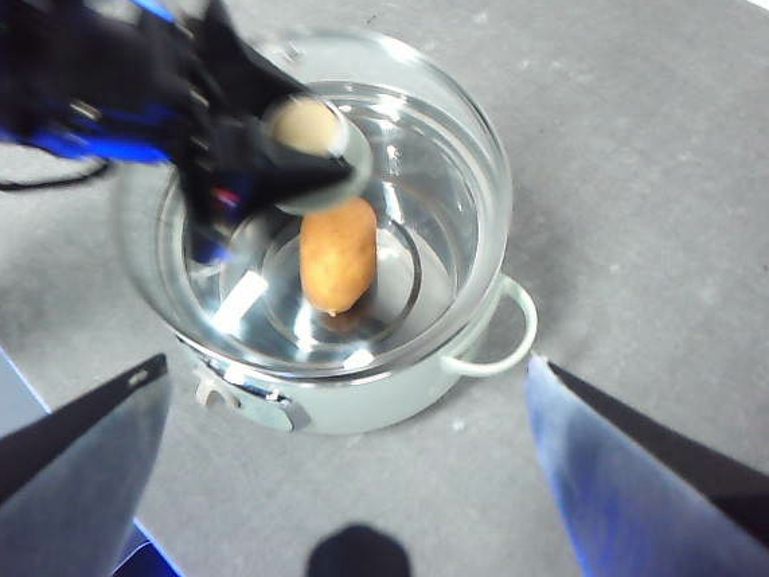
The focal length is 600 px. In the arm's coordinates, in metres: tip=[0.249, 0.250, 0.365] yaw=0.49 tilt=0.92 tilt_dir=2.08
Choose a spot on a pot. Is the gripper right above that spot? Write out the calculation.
Pot: pixel (295, 367)
Going straight down, the gripper lands at: (356, 545)
Gap right in the picture ≈ -0.037 m
Gap up in the picture ≈ 0.083 m
Picture right, in the arm's axes = (cos(yaw), sin(yaw)) = (cos(0.49), sin(0.49)) = (0.882, 0.471)
Picture up, in the arm's axes = (-sin(yaw), cos(yaw)) = (-0.471, 0.882)
Move = gap right × picture right + gap up × picture up = -0.037 × (0.882, 0.471) + 0.083 × (-0.471, 0.882) = (-0.072, 0.056) m
Target = tip + move = (0.249, 0.250) + (-0.072, 0.056) = (0.177, 0.306) m
Distance to move = √((-0.072)² + 0.056²) = 0.091 m
Lined up (within 0.02 m)? 0.091 ≥ 0.02, so no
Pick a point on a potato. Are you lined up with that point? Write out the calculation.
Potato: pixel (336, 237)
Going straight down, the gripper lands at: (356, 545)
Gap right in the picture ≈ -0.013 m
Gap up in the picture ≈ 0.185 m
Picture right, in the arm's axes = (cos(yaw), sin(yaw)) = (cos(0.49), sin(0.49)) = (0.882, 0.471)
Picture up, in the arm's axes = (-sin(yaw), cos(yaw)) = (-0.471, 0.882)
Move = gap right × picture right + gap up × picture up = -0.013 × (0.882, 0.471) + 0.185 × (-0.471, 0.882) = (-0.099, 0.157) m
Target = tip + move = (0.249, 0.250) + (-0.099, 0.157) = (0.150, 0.407) m
Distance to move = √((-0.099)² + 0.157²) = 0.186 m
Lined up (within 0.02 m)? 0.186 ≥ 0.02, so no
